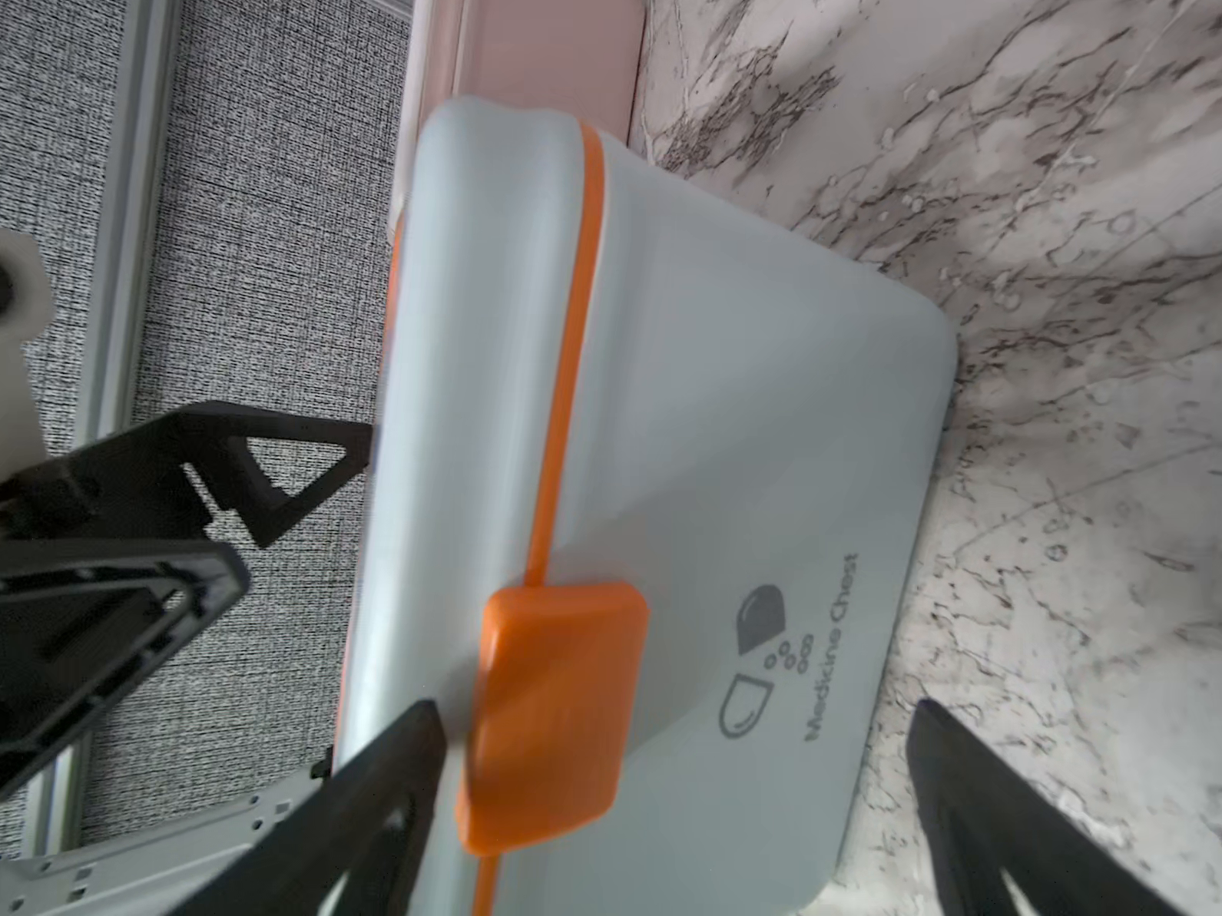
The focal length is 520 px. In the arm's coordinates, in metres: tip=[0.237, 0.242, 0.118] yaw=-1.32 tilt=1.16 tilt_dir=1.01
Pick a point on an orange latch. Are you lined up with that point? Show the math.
Orange latch: pixel (552, 711)
Where the gripper would land, going straight down: (990, 685)
Offset right in the picture ~ -0.013 m
Offset up in the picture ~ 0.004 m
Picture right, in the arm's axes = (cos(yaw), sin(yaw)) = (cos(-1.32), sin(-1.32)) = (0.248, -0.969)
Picture up, in the arm's axes = (-sin(yaw), cos(yaw)) = (0.969, 0.248)
Move = offset right * picture right + offset up * picture up = -0.013 * (0.248, -0.969) + 0.004 * (0.969, 0.248) = (0.001, 0.014) m
Target = tip + move = (0.237, 0.242) + (0.001, 0.014) = (0.238, 0.256) m
Length of the move = sqrt(0.001**2 + 0.014**2) = 0.014 m
Lined up (within 0.02 m)? 0.014 < 0.02, so yes
